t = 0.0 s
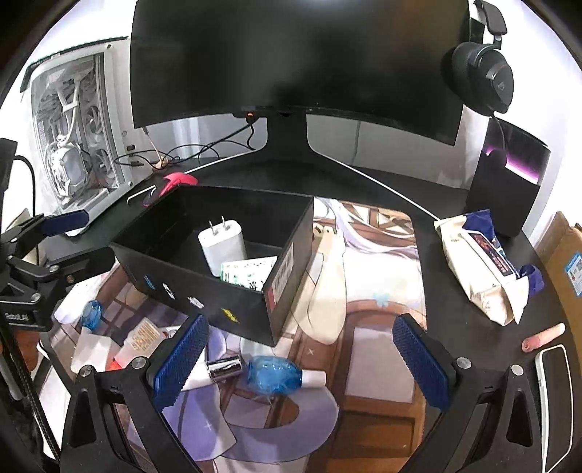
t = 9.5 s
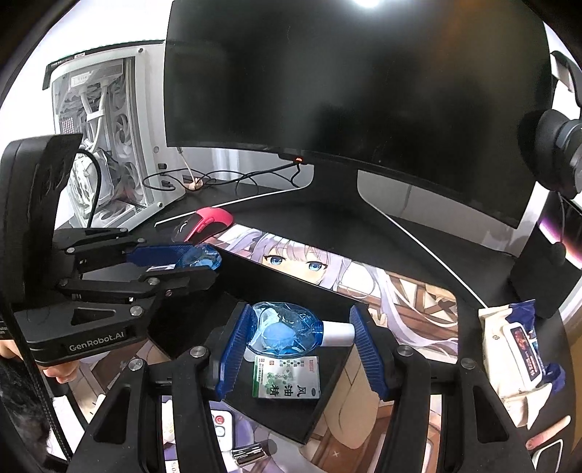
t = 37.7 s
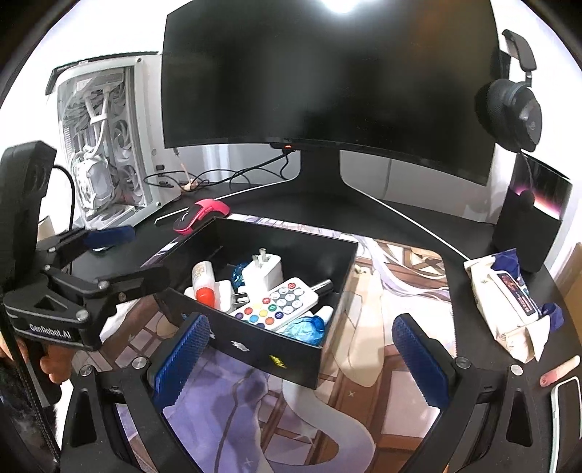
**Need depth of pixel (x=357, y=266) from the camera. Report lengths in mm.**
286 millimetres

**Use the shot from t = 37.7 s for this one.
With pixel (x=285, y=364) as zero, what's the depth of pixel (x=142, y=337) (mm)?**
44 millimetres

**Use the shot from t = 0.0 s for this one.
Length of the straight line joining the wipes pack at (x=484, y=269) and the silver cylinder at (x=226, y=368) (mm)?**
277 millimetres

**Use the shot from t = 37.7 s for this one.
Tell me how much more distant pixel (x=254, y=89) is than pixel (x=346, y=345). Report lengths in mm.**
75 millimetres

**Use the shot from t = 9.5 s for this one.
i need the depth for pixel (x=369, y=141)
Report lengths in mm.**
221 millimetres

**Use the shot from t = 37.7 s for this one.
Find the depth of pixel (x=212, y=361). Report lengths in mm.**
177 millimetres

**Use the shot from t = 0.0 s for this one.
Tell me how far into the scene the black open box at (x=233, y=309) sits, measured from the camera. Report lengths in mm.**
141 millimetres

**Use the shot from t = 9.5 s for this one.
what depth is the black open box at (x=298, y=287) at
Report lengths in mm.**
193 millimetres

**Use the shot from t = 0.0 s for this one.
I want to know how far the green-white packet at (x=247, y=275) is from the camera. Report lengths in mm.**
195 millimetres

